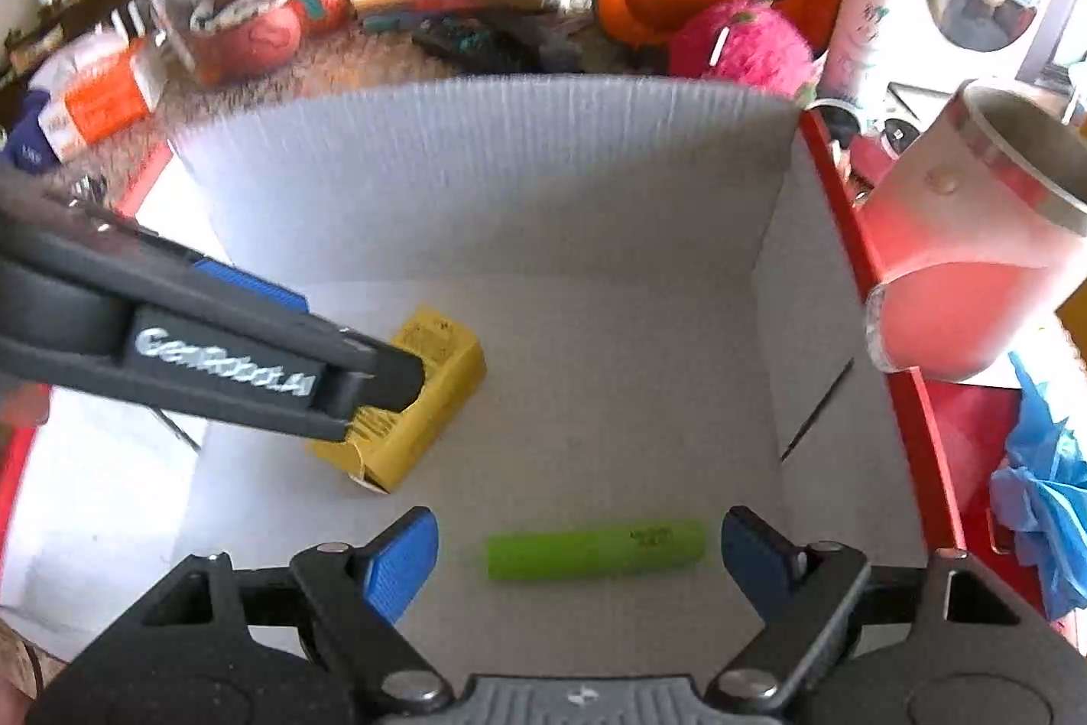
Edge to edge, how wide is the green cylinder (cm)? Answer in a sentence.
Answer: The green cylinder measures 1.8 cm across.
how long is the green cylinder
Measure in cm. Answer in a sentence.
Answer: The object referred to as the green cylinder is roughly 8.0 cm long.
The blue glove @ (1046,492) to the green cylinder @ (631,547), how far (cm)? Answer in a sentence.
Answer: Between the blue glove @ (1046,492) and the green cylinder @ (631,547), the distance is 16.8 cm.
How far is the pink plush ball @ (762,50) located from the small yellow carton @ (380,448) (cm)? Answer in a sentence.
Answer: The distance from the pink plush ball @ (762,50) to the small yellow carton @ (380,448) is 31.5 cm.
